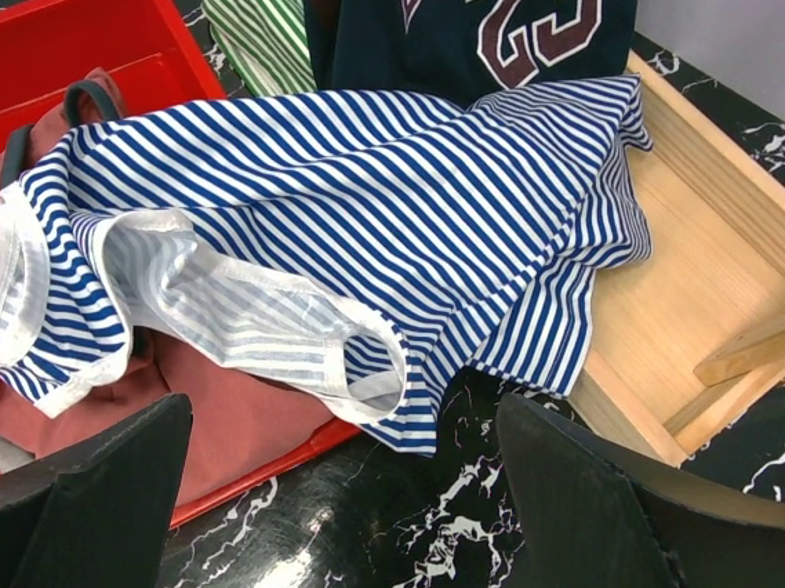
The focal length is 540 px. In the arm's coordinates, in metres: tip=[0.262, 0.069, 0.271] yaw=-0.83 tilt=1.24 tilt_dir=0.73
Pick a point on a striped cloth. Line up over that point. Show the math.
Striped cloth: at (353, 247)
Where the gripper would land: (332, 492)
Offset right in the picture ~ 0.012 m
Offset up in the picture ~ 0.141 m
Picture right, in the arm's axes = (cos(yaw), sin(yaw)) = (cos(-0.83), sin(-0.83)) = (0.675, -0.738)
Picture up, in the arm's axes = (-sin(yaw), cos(yaw)) = (0.738, 0.675)
Move = offset right * picture right + offset up * picture up = 0.012 * (0.675, -0.738) + 0.141 * (0.738, 0.675) = (0.112, 0.086) m
Goal = tip + move = (0.262, 0.069) + (0.112, 0.086) = (0.374, 0.155) m
Distance to move = sqrt(0.112**2 + 0.086**2) = 0.141 m
Lined up before moving (within 0.02 m)? 0.141 >= 0.02, so no
